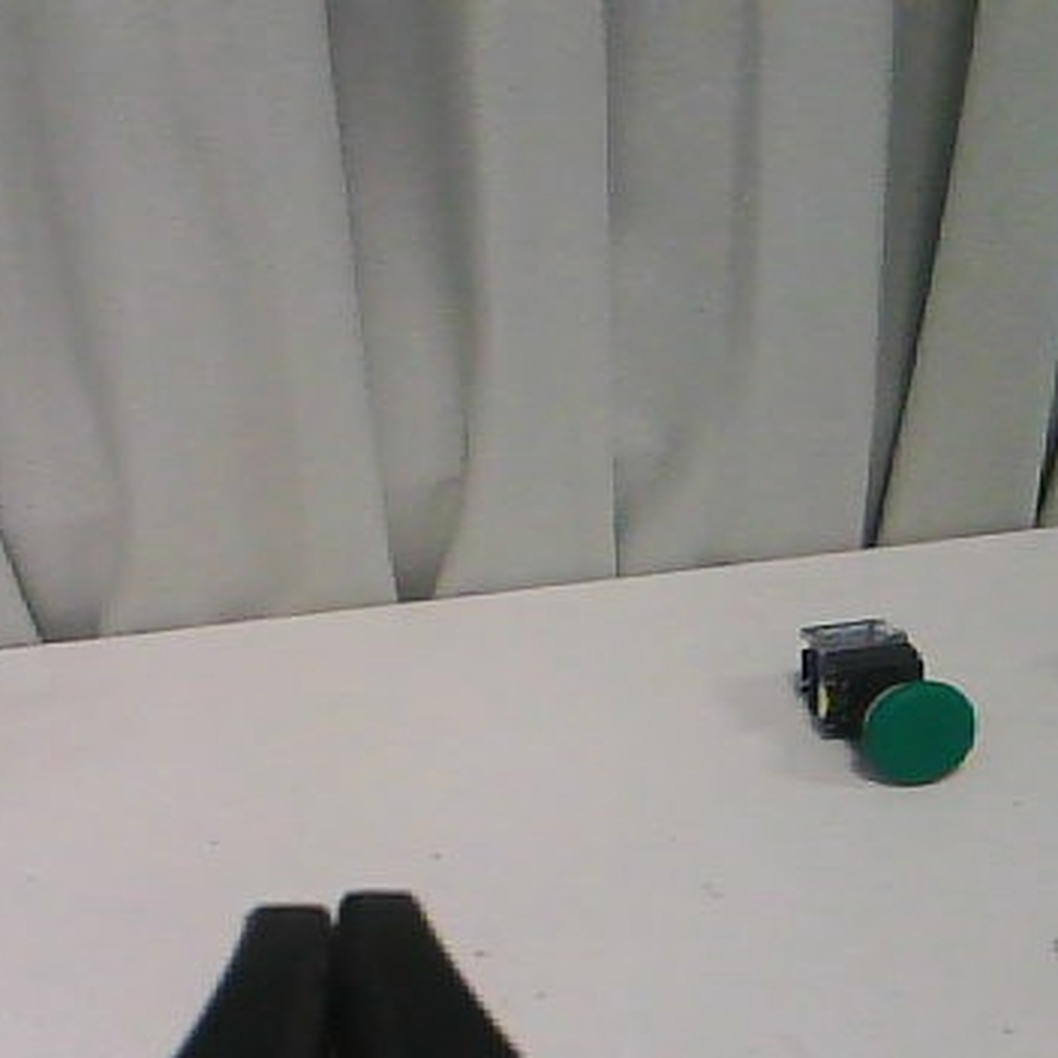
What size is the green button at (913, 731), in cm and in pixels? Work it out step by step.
True span ≈ 3.6 cm
Opposite edges: (864, 731), (975, 731)
Span in pixels = 975 - 864 = 111 px
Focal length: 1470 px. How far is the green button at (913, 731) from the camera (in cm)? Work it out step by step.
Depth = focal length × true span / span in pixels = 1470 × 3.6 / 111 = 47.7 cm
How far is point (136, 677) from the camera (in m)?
0.643
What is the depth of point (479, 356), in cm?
62.2
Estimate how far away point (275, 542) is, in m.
0.662
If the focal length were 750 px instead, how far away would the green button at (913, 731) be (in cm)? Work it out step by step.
Depth = focal length × true span / span in pixels = 750 × 3.6 / 111 = 24.3 cm
